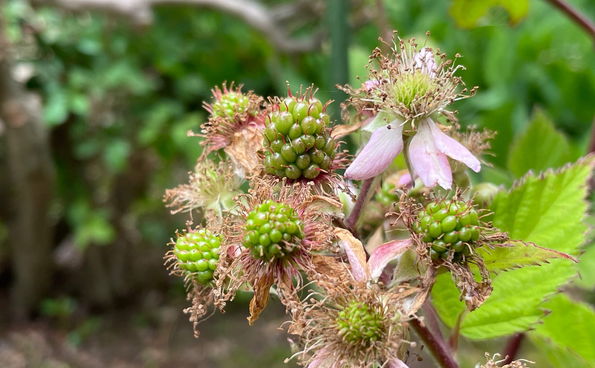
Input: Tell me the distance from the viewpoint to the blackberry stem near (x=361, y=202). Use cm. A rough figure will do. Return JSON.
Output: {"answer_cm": 12}
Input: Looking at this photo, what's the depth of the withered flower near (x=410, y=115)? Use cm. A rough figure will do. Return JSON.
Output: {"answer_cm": 12}
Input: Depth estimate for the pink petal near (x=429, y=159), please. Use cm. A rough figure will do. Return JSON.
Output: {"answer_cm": 12}
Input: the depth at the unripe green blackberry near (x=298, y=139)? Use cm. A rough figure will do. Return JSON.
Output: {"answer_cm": 12}
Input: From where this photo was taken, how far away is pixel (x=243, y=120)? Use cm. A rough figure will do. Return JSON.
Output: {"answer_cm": 14}
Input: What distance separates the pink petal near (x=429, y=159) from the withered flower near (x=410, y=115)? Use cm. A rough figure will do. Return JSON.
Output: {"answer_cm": 1}
